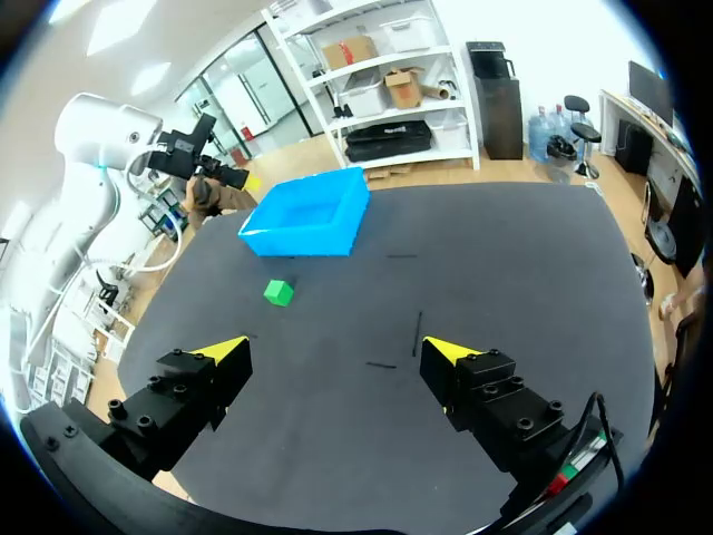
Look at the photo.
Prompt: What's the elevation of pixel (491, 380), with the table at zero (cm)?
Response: It's 17.6cm up.

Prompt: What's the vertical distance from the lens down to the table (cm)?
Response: The camera is at 26.6cm.

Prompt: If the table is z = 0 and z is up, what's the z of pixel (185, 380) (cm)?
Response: It's 21.8cm up.

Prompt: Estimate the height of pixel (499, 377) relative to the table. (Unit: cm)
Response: It's 17.5cm up.

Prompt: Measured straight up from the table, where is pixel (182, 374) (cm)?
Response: It's 22.0cm up.

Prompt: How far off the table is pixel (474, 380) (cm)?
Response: Its height is 18.1cm.

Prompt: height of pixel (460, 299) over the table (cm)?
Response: It's 0.0cm up.

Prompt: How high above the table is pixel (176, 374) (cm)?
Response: Its height is 22.0cm.

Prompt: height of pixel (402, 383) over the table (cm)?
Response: Its height is 0.0cm.

